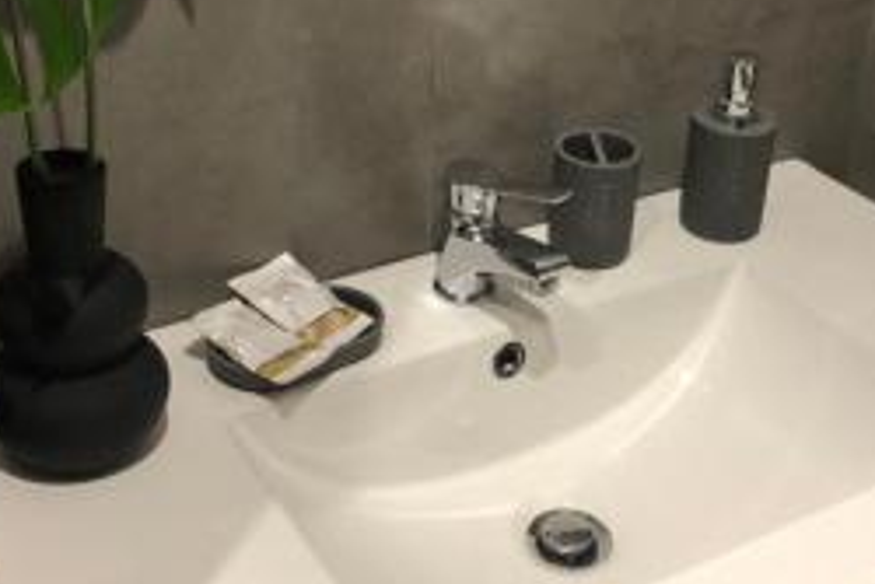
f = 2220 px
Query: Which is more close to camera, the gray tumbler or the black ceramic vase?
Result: The black ceramic vase
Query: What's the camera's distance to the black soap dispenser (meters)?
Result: 1.8 meters
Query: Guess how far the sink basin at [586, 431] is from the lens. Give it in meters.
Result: 1.7 meters
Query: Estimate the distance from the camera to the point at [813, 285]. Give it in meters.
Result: 1.8 meters
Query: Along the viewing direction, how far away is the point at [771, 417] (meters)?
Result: 1.8 meters
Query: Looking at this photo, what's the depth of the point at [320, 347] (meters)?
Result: 1.6 meters
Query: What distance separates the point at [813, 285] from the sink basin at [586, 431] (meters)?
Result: 0.2 meters
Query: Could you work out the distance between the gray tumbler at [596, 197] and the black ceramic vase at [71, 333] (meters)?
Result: 0.5 meters
